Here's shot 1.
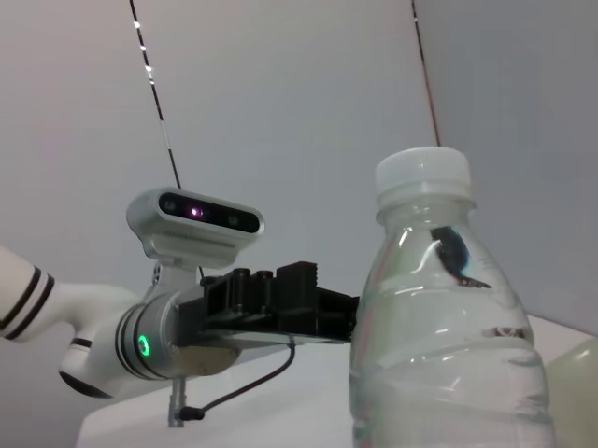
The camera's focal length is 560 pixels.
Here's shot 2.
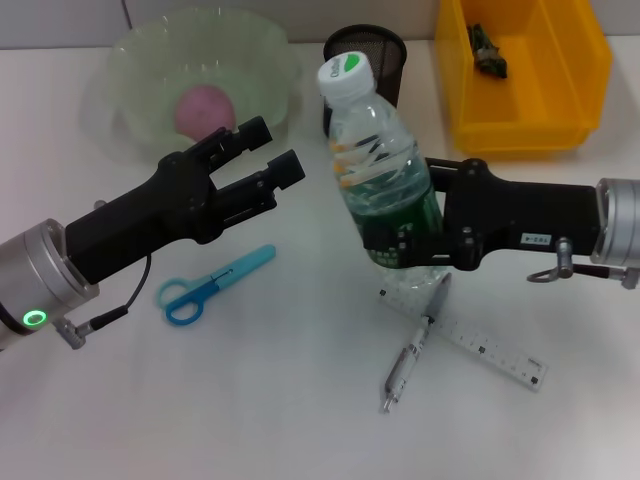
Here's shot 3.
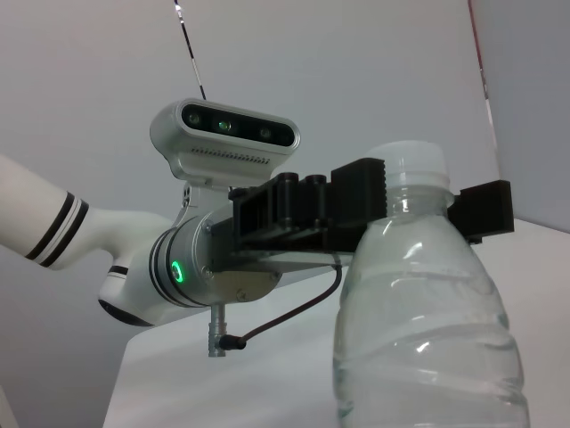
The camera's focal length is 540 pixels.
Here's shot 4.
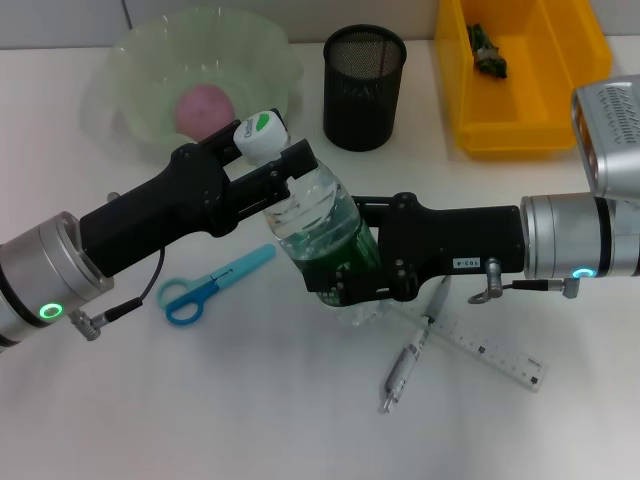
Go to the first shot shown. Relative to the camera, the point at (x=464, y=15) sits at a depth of 28.5 in.
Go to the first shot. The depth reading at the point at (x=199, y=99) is 30.8 in.
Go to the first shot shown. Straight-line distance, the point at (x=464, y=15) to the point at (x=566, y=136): 8.7 in.
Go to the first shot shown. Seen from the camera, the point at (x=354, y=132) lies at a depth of 33.0 in.
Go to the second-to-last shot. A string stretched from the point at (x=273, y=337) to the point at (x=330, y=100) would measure 13.5 in.
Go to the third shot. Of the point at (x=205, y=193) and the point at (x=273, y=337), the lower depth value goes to the point at (x=205, y=193).
